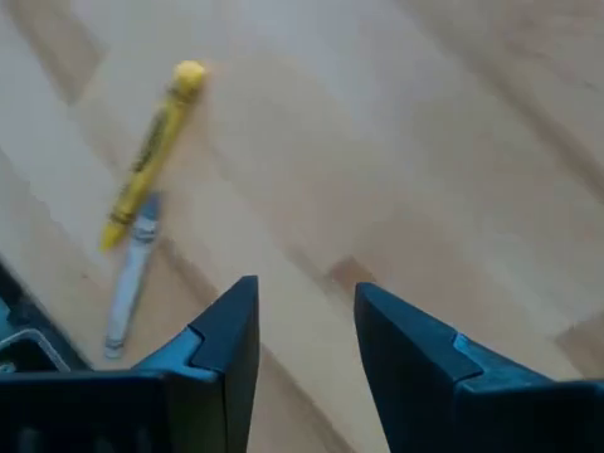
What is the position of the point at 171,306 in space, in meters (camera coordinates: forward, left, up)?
(0.184, 0.060, -0.037)

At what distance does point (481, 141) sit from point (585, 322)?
0.220 ft

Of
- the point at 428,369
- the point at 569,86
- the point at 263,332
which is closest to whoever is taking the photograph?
the point at 428,369

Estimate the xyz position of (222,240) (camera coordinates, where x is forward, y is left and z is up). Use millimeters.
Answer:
(167, 33, -6)

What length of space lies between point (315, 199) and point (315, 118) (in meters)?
0.029

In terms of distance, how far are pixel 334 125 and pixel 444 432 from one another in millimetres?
104

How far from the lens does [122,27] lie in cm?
15.8

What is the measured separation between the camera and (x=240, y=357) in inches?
2.84

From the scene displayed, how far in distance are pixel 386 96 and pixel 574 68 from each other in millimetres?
52

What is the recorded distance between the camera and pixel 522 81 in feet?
0.405

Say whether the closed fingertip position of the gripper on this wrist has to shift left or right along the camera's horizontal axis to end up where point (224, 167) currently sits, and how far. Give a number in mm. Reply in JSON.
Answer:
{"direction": "left", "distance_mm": 35}

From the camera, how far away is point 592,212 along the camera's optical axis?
12.6cm

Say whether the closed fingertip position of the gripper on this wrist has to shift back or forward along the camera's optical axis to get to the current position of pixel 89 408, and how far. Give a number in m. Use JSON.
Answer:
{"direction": "back", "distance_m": 0.075}

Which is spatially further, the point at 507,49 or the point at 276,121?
the point at 276,121

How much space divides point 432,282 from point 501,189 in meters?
0.038

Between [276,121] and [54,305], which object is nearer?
[276,121]

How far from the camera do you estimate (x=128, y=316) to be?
193 mm

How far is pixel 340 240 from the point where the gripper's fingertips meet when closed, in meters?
0.046

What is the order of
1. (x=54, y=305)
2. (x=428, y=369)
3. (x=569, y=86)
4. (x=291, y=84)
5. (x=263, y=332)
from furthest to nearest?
1. (x=54, y=305)
2. (x=263, y=332)
3. (x=291, y=84)
4. (x=569, y=86)
5. (x=428, y=369)

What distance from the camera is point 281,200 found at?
0.156 meters

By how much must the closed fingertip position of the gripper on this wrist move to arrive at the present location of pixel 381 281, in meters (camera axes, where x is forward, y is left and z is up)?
(0.042, -0.024, -0.001)

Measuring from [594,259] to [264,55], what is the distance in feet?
0.413

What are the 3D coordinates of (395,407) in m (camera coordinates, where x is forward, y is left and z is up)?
(0.081, -0.018, -0.036)

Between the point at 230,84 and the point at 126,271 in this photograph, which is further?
the point at 126,271

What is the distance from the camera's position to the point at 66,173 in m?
0.184

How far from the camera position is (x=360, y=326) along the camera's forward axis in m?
0.101

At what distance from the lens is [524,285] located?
13.7cm
